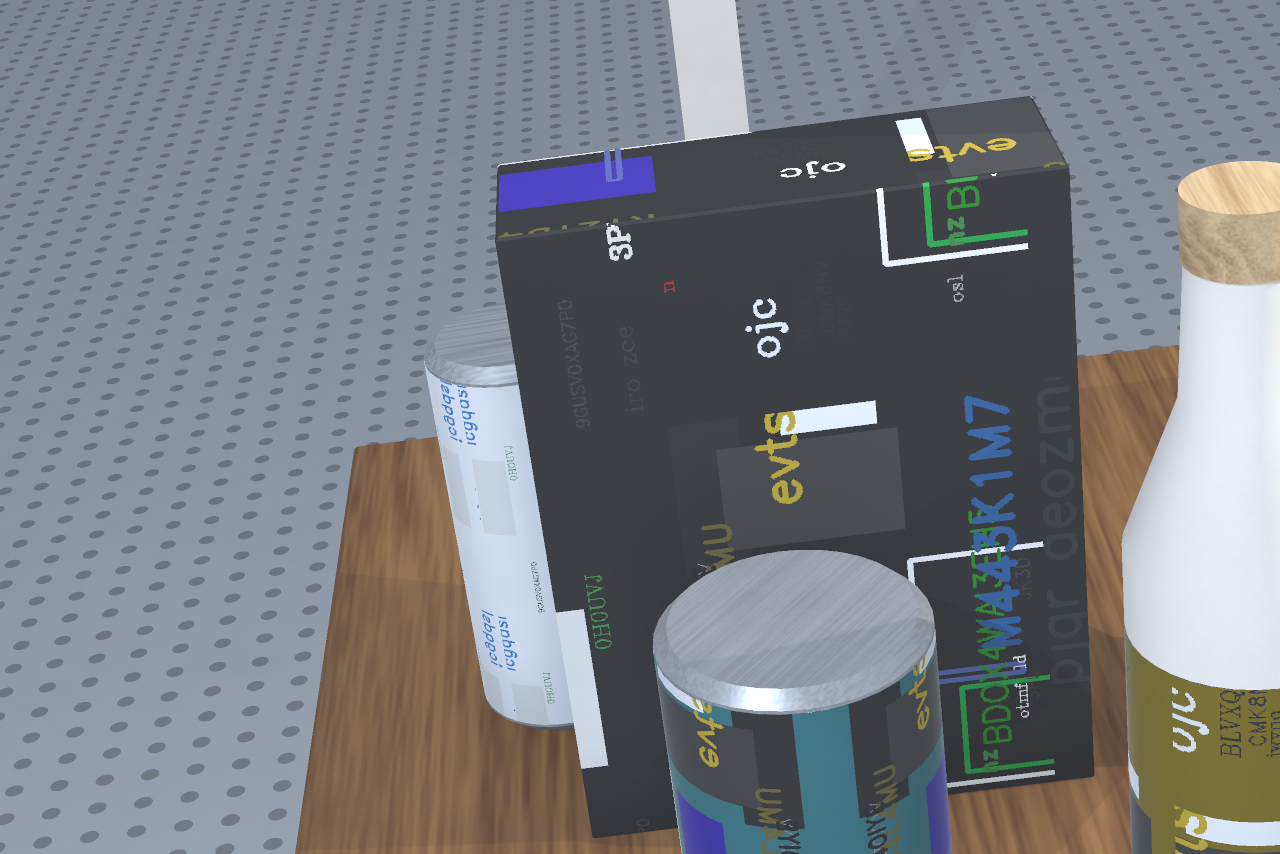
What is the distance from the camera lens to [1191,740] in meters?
0.589

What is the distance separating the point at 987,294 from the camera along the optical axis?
0.661 metres

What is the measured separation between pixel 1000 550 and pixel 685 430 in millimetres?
100

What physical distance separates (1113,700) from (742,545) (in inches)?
6.03

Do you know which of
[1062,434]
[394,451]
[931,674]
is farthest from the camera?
[394,451]

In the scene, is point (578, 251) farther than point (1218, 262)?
Yes

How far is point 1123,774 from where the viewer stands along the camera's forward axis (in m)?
0.739

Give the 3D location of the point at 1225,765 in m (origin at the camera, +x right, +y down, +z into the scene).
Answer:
(0.141, 0.082, 0.587)

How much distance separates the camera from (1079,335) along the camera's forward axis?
2592mm

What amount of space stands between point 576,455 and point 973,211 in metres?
0.129

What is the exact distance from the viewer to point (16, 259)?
10.305ft

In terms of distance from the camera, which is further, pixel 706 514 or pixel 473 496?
pixel 473 496

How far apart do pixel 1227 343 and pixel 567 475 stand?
8.06 inches

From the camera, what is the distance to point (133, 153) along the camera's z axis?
3434mm

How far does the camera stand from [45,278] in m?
3.074

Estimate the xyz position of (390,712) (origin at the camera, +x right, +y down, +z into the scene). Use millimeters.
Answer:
(-84, 96, 816)

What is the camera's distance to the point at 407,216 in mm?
3108
